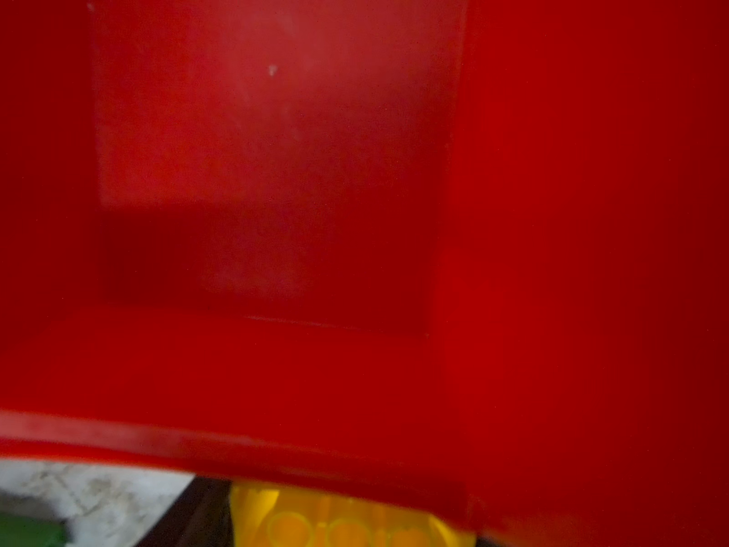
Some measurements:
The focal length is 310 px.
- range to the spot at pixel (423, 126): 83 millimetres
- proximity winner the spot at pixel (315, 23) vs the spot at pixel (23, 494): the spot at pixel (315, 23)
- the spot at pixel (86, 89) range from camera: 81 millimetres
- depth at the spot at pixel (427, 149): 84 millimetres
- the spot at pixel (244, 193) camera depth: 88 millimetres
- point-to-point distance the spot at pixel (254, 143)–the spot at pixel (315, 23): 33 millimetres
- spatial distance the spot at pixel (423, 126) to the spot at pixel (427, 149): 6 millimetres
